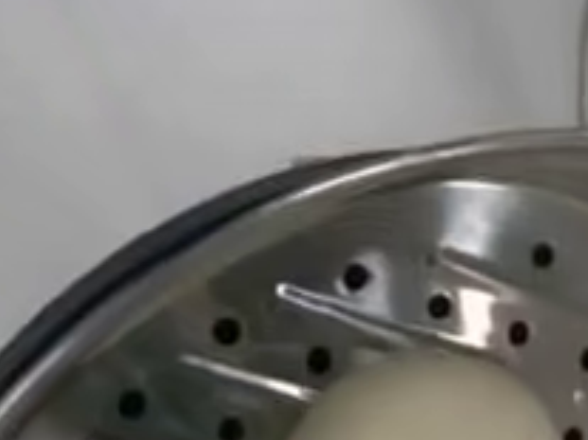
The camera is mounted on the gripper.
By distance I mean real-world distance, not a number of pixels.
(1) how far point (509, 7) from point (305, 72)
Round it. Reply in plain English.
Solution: I get 4 inches.
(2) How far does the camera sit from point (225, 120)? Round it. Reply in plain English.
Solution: Somewhere near 15 inches.
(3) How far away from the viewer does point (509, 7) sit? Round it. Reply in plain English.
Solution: Its depth is about 16 inches.
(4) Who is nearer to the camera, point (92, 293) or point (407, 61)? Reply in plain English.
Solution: Point (92, 293) is nearer the lens.
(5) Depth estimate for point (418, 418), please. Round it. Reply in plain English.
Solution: It's 9 inches away.
